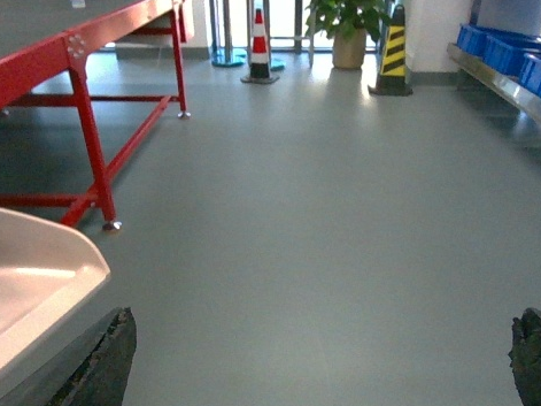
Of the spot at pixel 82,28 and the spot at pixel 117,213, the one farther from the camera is the spot at pixel 117,213.
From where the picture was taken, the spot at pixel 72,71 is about 1.55 m away.
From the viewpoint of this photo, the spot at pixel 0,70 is 1.15 m away.
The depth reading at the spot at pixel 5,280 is 0.30 m.
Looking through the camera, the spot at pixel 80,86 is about 1.60 m away.
